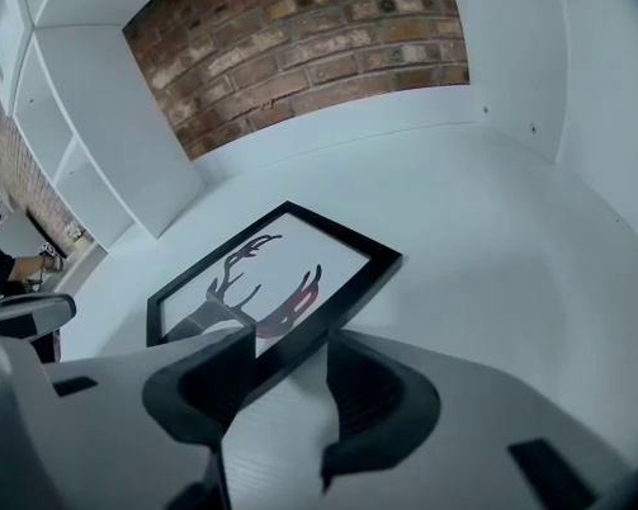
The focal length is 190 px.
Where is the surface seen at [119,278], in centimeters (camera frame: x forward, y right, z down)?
(24.4, -36.2, 5.4)

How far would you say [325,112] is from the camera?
1.080 feet

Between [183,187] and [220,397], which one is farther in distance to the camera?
[183,187]

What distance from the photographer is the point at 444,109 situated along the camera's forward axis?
299mm

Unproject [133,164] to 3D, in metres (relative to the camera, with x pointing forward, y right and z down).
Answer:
(0.244, -0.355, -0.171)

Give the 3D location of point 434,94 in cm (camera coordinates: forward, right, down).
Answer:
(28.3, 24.2, -30.9)

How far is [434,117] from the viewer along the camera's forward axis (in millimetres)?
313

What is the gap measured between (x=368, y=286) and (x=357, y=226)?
7.0 cm

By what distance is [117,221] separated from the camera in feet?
1.249

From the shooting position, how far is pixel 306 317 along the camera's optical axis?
0.132 meters

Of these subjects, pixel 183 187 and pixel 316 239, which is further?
pixel 183 187

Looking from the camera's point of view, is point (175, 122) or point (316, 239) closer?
point (316, 239)

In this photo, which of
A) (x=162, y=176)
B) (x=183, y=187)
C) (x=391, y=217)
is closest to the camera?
(x=391, y=217)

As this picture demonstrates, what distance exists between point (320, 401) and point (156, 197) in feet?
1.453

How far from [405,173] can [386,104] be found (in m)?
0.211

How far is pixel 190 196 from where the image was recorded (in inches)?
15.64

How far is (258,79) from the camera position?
1.084 ft

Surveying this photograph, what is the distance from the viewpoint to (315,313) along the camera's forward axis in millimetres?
132

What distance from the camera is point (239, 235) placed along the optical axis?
0.672 feet

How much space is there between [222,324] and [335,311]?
0.291 ft

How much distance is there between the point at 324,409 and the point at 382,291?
0.267 feet

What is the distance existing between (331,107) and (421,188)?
0.270 meters

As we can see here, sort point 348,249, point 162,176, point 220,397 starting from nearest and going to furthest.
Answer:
point 220,397, point 348,249, point 162,176
